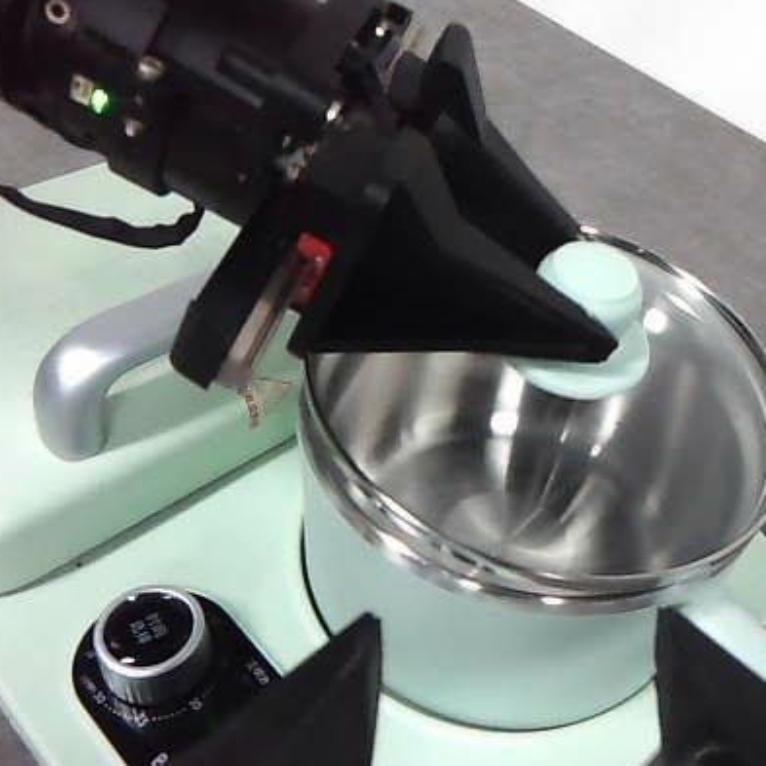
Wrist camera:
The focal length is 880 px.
the knob at pixel (153, 638) lateral side vs the fingertips: Left.
remaining TCP advance to the knob at pixel (153, 638): 13.1cm.
gripper tip distance to the lid at pixel (511, 490): 20.2cm.
